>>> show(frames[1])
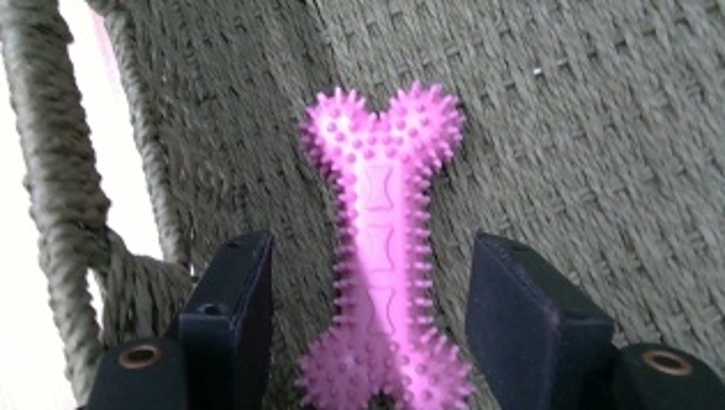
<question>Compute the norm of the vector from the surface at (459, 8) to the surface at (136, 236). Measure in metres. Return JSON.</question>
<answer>{"value_m": 0.167}</answer>
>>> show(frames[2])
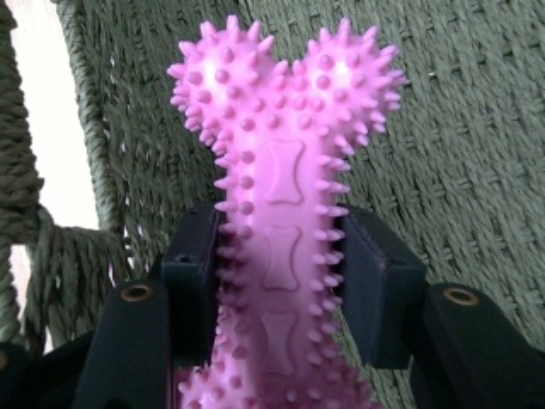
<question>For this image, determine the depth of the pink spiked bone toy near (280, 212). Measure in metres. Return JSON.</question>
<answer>{"value_m": 0.077}</answer>
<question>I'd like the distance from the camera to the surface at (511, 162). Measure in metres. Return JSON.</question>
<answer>{"value_m": 0.164}</answer>
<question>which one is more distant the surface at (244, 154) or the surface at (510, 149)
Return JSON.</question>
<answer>{"value": "surface at (510, 149)"}</answer>
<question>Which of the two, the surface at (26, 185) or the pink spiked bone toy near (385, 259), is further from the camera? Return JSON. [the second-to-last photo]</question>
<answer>{"value": "pink spiked bone toy near (385, 259)"}</answer>
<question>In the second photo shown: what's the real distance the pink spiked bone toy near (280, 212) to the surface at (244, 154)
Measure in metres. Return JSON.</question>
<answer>{"value_m": 0.014}</answer>
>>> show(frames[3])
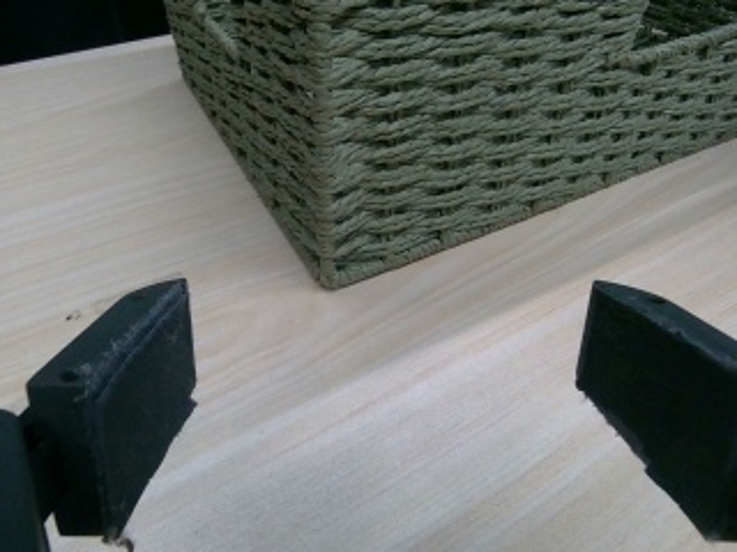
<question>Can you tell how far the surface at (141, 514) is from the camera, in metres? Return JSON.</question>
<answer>{"value_m": 0.158}</answer>
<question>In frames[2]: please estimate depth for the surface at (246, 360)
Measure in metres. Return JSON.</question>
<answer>{"value_m": 0.075}</answer>
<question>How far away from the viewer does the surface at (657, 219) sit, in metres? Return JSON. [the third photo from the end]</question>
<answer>{"value_m": 0.183}</answer>
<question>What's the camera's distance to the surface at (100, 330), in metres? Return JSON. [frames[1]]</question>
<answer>{"value_m": 0.084}</answer>
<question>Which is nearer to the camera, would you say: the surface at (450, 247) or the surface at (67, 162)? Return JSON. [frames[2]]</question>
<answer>{"value": "surface at (450, 247)"}</answer>
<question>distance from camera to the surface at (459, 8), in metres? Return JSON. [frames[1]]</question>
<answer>{"value_m": 0.208}</answer>
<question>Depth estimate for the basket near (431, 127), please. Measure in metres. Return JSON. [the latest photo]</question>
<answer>{"value_m": 0.198}</answer>
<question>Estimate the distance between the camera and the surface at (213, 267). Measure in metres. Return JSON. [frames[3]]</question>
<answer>{"value_m": 0.234}</answer>
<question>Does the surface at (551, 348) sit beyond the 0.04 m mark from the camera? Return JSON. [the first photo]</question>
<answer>{"value": true}</answer>
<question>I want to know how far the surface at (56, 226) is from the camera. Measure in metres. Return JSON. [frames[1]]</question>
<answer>{"value_m": 0.086}</answer>
